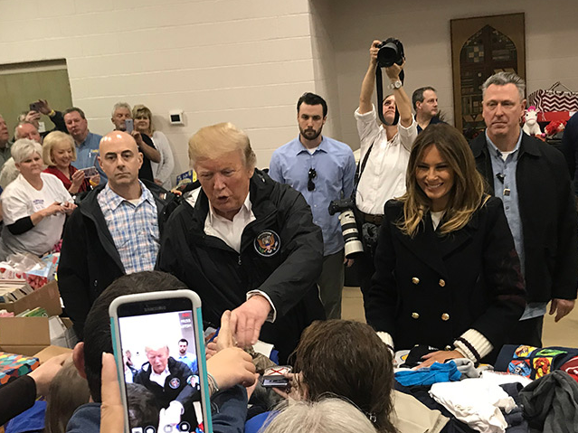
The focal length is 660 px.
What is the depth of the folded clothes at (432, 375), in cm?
217.2
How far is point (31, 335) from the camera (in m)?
3.23
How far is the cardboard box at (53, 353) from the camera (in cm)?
318.4
